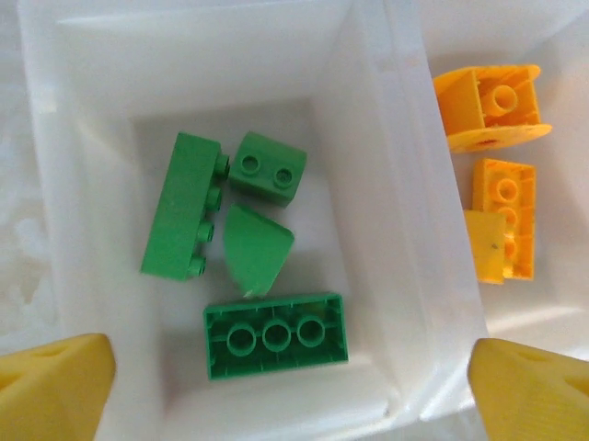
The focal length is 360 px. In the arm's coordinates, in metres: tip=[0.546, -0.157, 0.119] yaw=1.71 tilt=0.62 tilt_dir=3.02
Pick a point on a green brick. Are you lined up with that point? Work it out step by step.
Green brick: at (277, 334)
Going straight down, the gripper lands at: (262, 320)
Offset right in the picture ~ 0.007 m
Offset up in the picture ~ -0.007 m
Picture right, in the arm's axes = (cos(yaw), sin(yaw)) = (cos(1.71), sin(1.71)) = (-0.139, 0.990)
Picture up, in the arm's axes = (-sin(yaw), cos(yaw)) = (-0.990, -0.139)
Move = offset right * picture right + offset up * picture up = 0.007 * (-0.139, 0.990) + (-0.007) * (-0.990, -0.139) = (0.006, 0.008) m
Target = tip + move = (0.546, -0.157) + (0.006, 0.008) = (0.552, -0.149) m
Length of the move = sqrt(0.006**2 + 0.008**2) = 0.010 m
Lined up (within 0.02 m)? 0.010 < 0.02, so yes
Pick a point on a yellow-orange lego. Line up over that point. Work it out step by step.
Yellow-orange lego: at (490, 110)
Going straight down, the gripper lands at: (262, 320)
Offset right in the picture ~ 0.104 m
Offset up in the picture ~ 0.098 m
Picture right, in the arm's axes = (cos(yaw), sin(yaw)) = (cos(1.71), sin(1.71)) = (-0.139, 0.990)
Picture up, in the arm's axes = (-sin(yaw), cos(yaw)) = (-0.990, -0.139)
Move = offset right * picture right + offset up * picture up = 0.104 * (-0.139, 0.990) + 0.098 * (-0.990, -0.139) = (-0.111, 0.089) m
Target = tip + move = (0.546, -0.157) + (-0.111, 0.089) = (0.435, -0.068) m
Length of the move = sqrt((-0.111)**2 + 0.089**2) = 0.142 m
Lined up before the move (within 0.02 m)? 0.142 >= 0.02, so no
